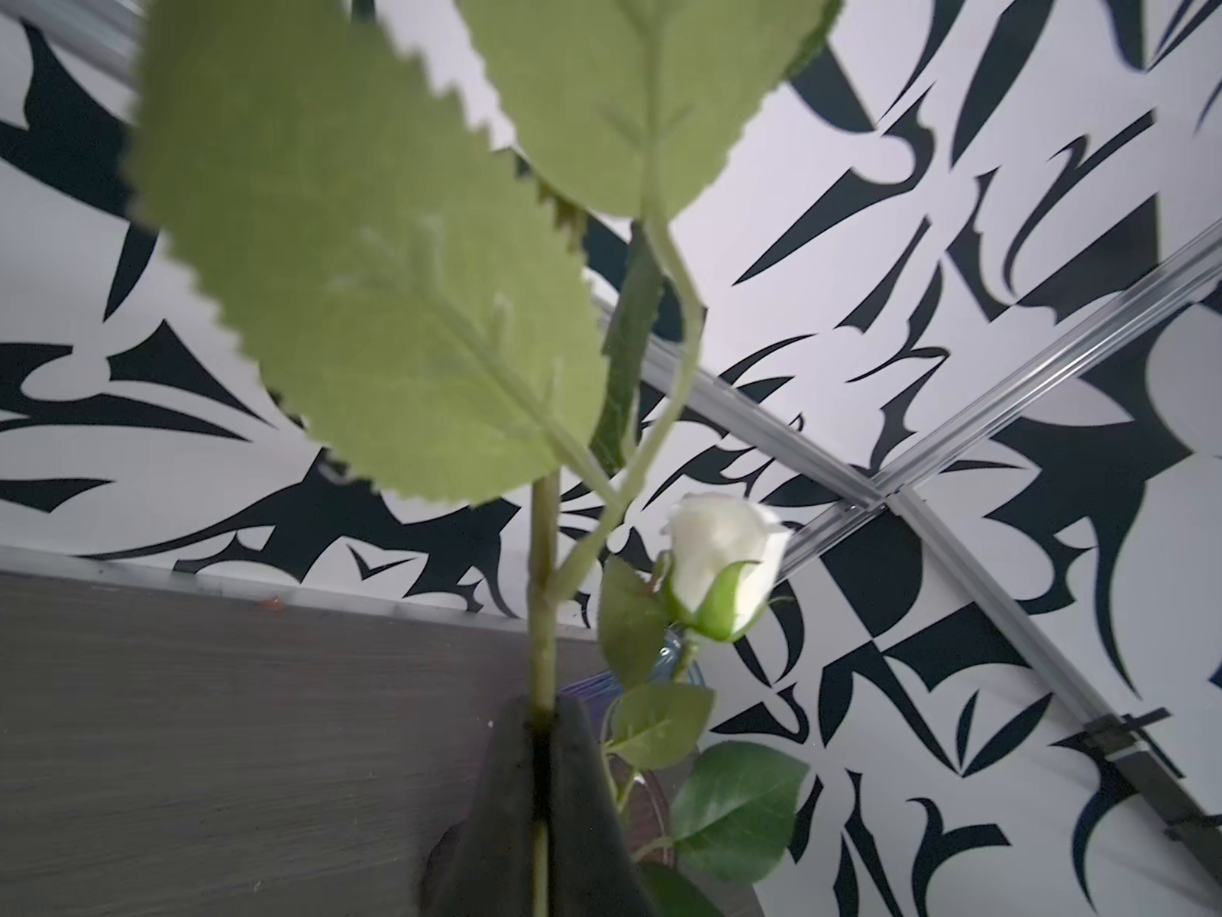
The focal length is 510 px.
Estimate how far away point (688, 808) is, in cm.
21.8
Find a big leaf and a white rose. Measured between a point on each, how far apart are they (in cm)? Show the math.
Big leaf: at (733, 813), depth ≈ 21.8 cm
White rose: at (728, 536), depth ≈ 21.0 cm
Offset in the image plane ≈ 11.2 cm
Depth offset = 21.8 − 21.0 = 0.8 cm
Straight-line distance = √(offset in the image plane² + depth offset²) = √(11.2² + 0.8²) = 11.2 cm
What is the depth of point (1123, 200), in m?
0.504
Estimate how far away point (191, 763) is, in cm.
40.3
